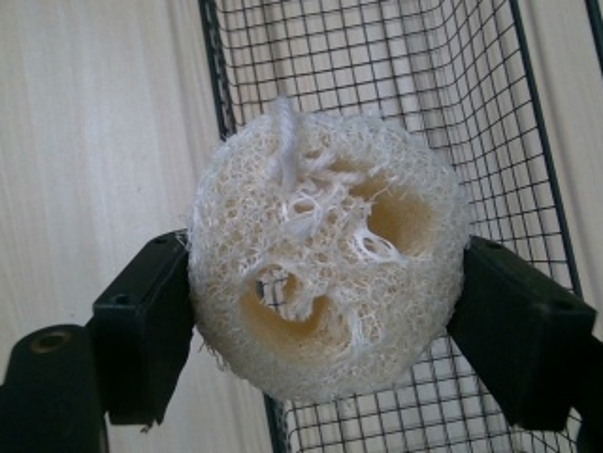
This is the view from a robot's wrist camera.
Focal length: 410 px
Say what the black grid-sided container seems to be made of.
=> Metal wire mesh
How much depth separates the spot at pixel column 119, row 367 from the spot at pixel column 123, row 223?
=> approx. 19.5 cm
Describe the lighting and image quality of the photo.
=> The photo is somewhat dim, slightly soft and low in resolution, with the black gripper fingers showing little detail.
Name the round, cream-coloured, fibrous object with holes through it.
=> A loofah sponge
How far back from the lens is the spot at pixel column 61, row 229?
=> approx. 25.8 cm
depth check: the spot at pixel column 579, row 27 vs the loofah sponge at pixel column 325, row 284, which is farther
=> the spot at pixel column 579, row 27
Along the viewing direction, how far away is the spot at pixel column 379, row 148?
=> approx. 7.1 cm
